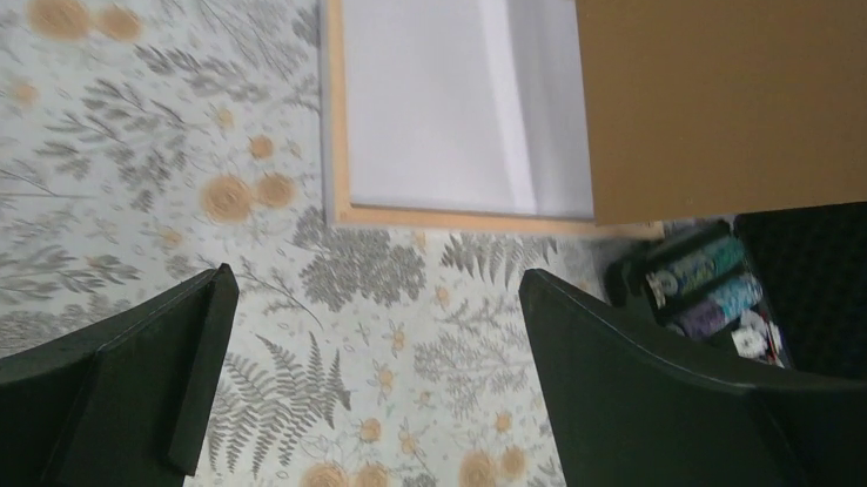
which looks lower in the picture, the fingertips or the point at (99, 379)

the point at (99, 379)

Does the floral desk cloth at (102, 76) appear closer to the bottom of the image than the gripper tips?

no

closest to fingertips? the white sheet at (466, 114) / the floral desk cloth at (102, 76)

the floral desk cloth

